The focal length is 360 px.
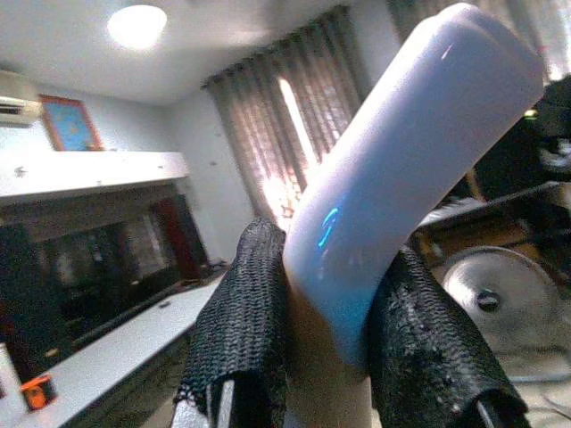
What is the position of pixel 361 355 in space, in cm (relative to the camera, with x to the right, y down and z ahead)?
(1.5, 2.9, 7.2)

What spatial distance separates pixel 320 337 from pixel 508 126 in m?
0.054

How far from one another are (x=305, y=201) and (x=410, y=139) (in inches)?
0.92

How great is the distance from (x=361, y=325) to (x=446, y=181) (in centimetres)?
3.2

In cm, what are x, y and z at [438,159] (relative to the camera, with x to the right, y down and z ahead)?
(2.7, -0.9, 6.5)

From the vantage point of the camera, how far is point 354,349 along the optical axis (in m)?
0.072

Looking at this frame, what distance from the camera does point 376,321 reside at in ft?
0.221

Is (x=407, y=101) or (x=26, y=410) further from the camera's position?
(x=26, y=410)

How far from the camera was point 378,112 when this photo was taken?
0.218 feet

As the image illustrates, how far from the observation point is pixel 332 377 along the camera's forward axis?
7.4 cm

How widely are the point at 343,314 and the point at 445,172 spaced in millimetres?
33

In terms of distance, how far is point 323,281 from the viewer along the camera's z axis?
0.068 meters

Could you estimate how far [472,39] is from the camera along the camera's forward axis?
0.062m

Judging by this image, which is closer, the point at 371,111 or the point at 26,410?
the point at 371,111

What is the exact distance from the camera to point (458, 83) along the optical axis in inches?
2.47

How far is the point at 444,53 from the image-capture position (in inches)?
2.48

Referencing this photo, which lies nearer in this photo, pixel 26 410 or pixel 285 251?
pixel 285 251

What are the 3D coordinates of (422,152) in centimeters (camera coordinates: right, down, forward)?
(2.4, -1.0, 6.4)

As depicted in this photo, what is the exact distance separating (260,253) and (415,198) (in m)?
0.033

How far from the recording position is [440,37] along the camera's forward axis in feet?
0.210
